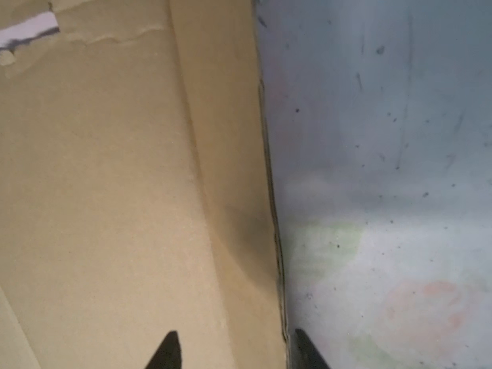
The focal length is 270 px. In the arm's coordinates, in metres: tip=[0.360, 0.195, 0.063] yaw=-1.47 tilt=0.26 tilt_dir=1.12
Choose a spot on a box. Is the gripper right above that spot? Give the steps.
Box: pixel (60, 224)
Spot straight below the gripper: (248, 271)
Gap right in the picture ≈ -0.106 m
Gap up in the picture ≈ 0.014 m
Picture right, in the arm's axes = (cos(yaw), sin(yaw)) = (cos(-1.47), sin(-1.47)) = (0.101, -0.995)
Picture up, in the arm's axes = (-sin(yaw), cos(yaw)) = (0.995, 0.101)
Move = gap right × picture right + gap up × picture up = -0.106 × (0.101, -0.995) + 0.014 × (0.995, 0.101) = (0.003, 0.107) m
Target = tip + move = (0.360, 0.195) + (0.003, 0.107) = (0.363, 0.302) m
Length of the move = √(0.003² + 0.107²) = 0.107 m
Lined up (within 0.02 m)? 0.107 ≥ 0.02, so no
